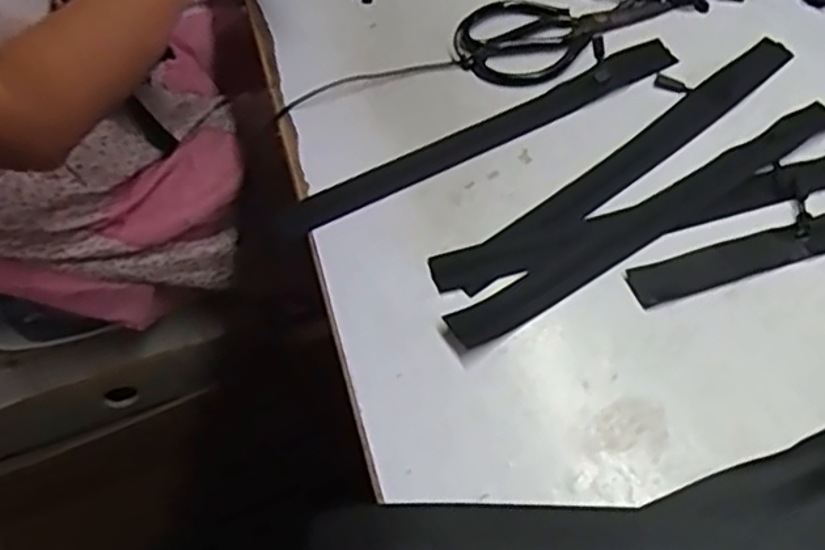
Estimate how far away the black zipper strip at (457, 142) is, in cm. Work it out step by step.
Opposite edges: (279, 230), (667, 47)
True span ≈ 33.5 cm
Span in pixels = sqrt((667 - 279)^2 + (230 - 47)^2) = 429 px
Focal length ≈ 790 px
Distance = focal length * true span / span in pixels = 790 * 33.5 / 429 = 61.7 cm
